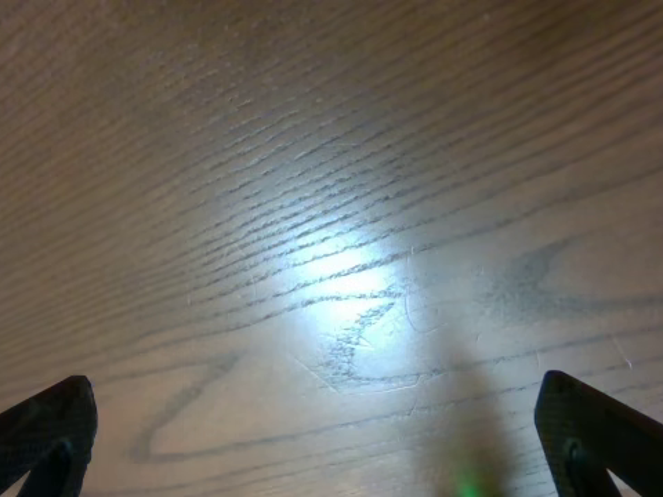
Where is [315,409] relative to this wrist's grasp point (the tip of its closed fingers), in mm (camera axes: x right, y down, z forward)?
(-4, 51, 144)

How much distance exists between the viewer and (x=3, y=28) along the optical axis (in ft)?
0.528

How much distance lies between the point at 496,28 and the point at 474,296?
0.353 feet

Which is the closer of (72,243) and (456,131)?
(456,131)

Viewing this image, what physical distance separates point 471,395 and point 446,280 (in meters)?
0.070

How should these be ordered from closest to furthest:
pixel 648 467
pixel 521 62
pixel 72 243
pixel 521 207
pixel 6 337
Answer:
pixel 648 467 < pixel 521 62 < pixel 521 207 < pixel 72 243 < pixel 6 337

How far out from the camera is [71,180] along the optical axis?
0.615 feet

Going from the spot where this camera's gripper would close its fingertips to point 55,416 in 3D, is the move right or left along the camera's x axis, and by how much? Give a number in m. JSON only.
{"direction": "left", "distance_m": 0.047}

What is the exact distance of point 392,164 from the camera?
177mm

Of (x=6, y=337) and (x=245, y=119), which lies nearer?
(x=245, y=119)

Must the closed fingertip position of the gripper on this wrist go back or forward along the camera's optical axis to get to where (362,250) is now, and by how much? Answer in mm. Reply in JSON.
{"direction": "forward", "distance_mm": 99}

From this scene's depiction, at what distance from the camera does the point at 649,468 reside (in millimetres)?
66

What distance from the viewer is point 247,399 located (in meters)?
0.239

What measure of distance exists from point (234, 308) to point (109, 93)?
0.107 m

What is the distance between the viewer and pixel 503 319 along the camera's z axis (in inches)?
8.12

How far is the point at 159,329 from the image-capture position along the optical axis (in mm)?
221

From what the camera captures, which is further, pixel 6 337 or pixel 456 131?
pixel 6 337

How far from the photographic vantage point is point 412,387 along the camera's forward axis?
8.97 inches

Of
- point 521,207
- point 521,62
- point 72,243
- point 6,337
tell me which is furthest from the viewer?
point 6,337

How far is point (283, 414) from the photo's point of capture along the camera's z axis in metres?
0.243

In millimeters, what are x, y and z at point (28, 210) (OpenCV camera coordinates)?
(-137, -17, 195)

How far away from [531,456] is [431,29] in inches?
8.70

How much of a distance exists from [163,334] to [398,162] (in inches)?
5.62

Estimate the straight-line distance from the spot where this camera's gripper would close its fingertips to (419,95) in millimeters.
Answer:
119

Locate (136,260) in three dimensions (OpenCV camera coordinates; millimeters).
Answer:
(-91, 5, 204)

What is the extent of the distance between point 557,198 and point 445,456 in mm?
154

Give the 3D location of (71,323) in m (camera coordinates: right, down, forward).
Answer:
(-0.134, 0.039, 0.223)
